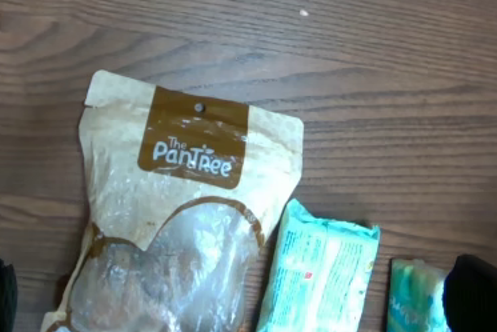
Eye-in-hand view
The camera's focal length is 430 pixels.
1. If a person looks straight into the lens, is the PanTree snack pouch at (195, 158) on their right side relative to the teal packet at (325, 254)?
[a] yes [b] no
a
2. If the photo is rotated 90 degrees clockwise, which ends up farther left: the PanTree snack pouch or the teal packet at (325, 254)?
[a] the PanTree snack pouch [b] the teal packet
b
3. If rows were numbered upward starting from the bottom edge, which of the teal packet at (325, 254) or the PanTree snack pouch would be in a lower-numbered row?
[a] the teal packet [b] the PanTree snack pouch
a
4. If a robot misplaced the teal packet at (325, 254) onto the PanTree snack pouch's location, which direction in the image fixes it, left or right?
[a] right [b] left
a
